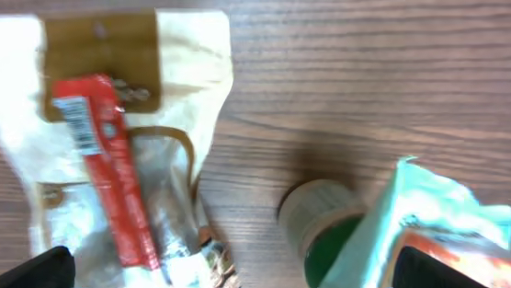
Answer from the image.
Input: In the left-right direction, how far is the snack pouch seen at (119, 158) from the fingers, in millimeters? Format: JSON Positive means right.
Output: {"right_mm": -68}
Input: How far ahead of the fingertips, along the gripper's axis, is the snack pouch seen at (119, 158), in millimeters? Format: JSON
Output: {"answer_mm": 95}
